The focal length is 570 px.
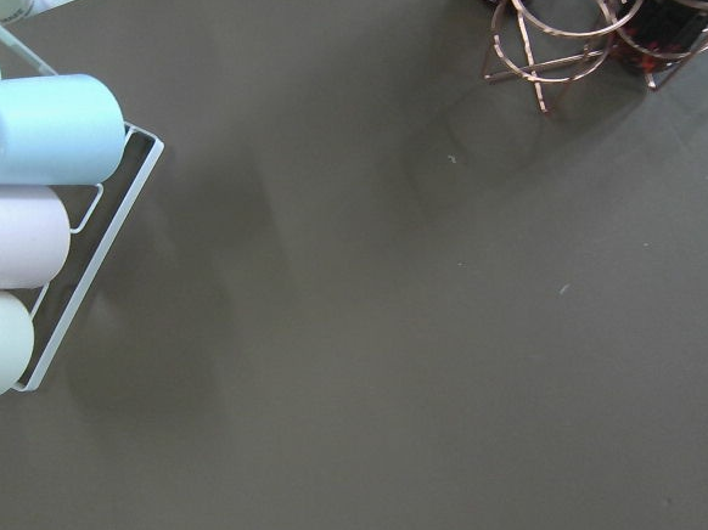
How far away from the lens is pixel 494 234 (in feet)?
1.487

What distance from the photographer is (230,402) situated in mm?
444

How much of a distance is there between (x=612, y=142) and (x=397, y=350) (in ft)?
0.795

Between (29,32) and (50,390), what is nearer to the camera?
(50,390)

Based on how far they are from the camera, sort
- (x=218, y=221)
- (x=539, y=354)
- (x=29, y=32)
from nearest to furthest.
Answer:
(x=539, y=354) → (x=218, y=221) → (x=29, y=32)

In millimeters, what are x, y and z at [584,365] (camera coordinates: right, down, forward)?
(175, 76, 430)

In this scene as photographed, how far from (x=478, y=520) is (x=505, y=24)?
0.400 m

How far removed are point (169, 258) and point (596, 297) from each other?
1.125ft

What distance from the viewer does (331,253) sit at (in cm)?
46.0

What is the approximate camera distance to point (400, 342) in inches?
17.46

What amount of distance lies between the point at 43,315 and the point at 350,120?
30.1 cm

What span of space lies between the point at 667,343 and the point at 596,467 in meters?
0.108

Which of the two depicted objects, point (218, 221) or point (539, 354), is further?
point (218, 221)

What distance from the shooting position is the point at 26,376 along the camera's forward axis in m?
0.452

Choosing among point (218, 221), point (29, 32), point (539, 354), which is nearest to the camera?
point (539, 354)

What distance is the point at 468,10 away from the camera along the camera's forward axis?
48.8cm

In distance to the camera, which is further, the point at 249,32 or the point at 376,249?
the point at 249,32

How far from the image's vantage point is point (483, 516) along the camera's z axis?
41.7 centimetres

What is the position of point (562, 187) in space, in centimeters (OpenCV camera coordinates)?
(16.8, -6.2, 45.6)

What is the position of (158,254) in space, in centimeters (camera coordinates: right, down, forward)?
(-16.2, -0.9, 47.0)

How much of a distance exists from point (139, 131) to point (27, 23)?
0.541 ft

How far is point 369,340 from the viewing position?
1.461 feet

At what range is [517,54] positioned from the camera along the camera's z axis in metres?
0.477
